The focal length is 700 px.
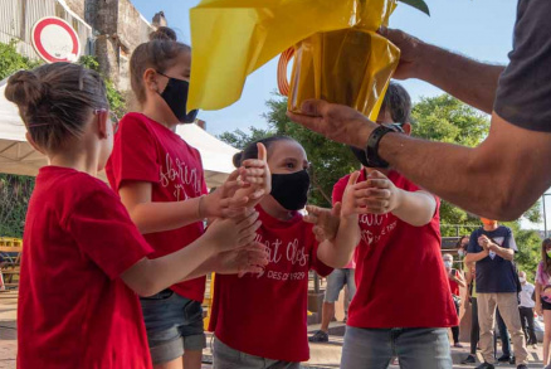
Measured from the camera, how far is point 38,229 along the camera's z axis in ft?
6.80

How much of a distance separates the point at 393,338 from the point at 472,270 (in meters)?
6.67

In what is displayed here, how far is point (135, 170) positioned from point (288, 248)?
2.24ft

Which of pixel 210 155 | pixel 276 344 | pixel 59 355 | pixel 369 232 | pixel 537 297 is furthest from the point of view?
pixel 210 155

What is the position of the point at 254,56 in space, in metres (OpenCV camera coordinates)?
(-0.05, -0.30, 1.65)

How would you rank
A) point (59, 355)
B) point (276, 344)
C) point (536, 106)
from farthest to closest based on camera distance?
point (276, 344) → point (59, 355) → point (536, 106)

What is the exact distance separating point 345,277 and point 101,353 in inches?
294

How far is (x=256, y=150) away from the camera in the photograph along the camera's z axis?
2586 mm

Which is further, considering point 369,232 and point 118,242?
point 369,232

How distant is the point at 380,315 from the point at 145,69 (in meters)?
1.35

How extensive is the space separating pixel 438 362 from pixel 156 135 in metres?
1.40

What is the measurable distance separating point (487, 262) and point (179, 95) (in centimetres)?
620

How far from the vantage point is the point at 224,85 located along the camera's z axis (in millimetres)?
1669

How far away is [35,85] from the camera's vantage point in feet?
7.22

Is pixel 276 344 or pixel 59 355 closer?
pixel 59 355

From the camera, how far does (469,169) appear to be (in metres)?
1.28

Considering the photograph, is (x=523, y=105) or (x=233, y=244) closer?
(x=523, y=105)

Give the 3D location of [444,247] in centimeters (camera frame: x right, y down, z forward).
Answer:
(390, 144, 1597)

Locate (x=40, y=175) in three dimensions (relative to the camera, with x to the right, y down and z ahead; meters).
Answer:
(-0.71, -0.03, 2.17)

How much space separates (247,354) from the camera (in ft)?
8.41

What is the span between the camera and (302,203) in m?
2.81

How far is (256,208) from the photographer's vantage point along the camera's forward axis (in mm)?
2550

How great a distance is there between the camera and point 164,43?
2760mm
